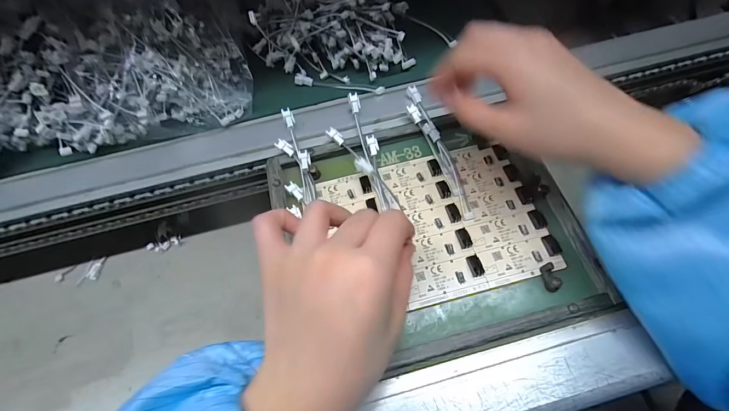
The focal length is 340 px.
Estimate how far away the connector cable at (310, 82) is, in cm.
36.5
